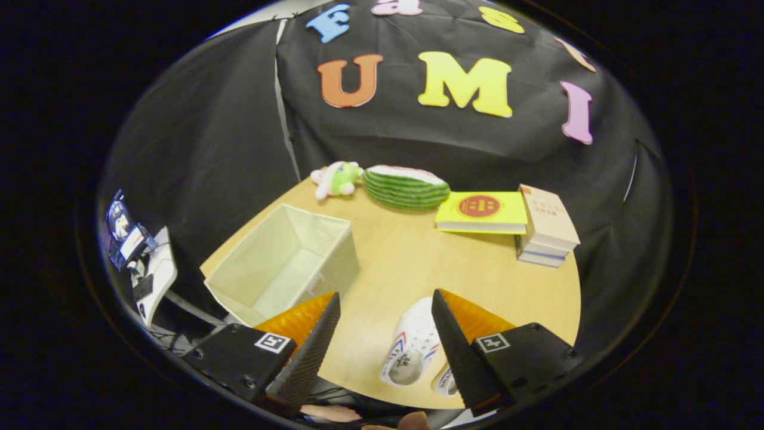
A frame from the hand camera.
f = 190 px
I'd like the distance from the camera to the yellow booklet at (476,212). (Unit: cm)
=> 51.0 cm
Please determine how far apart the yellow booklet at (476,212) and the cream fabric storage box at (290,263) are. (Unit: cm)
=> 53.4 cm
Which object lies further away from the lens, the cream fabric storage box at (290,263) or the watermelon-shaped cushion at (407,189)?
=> the watermelon-shaped cushion
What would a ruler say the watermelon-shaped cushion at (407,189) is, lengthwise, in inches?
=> 10.9 in
